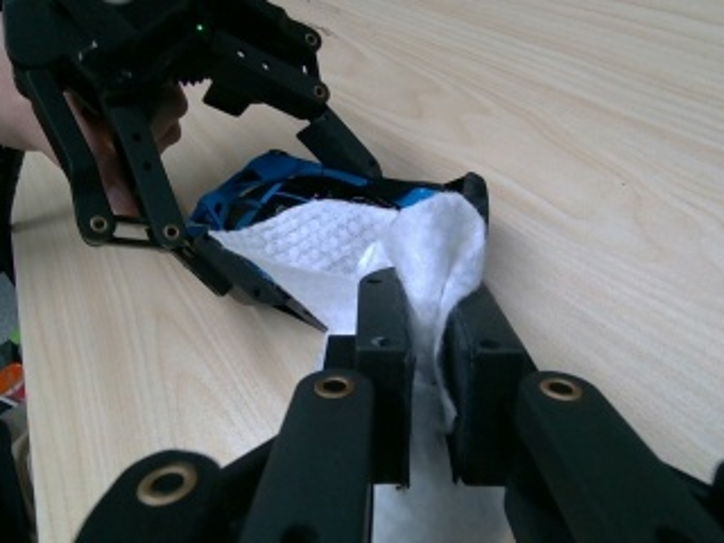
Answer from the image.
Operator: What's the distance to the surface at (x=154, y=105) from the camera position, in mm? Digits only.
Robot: 193
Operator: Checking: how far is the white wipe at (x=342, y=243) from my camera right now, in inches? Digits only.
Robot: 5.0
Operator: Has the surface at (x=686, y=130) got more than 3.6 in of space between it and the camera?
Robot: Yes
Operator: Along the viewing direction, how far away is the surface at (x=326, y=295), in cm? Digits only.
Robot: 12.3
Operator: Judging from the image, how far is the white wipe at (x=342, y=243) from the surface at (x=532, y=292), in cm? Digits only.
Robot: 8.3
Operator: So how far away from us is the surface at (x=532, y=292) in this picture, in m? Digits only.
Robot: 0.176
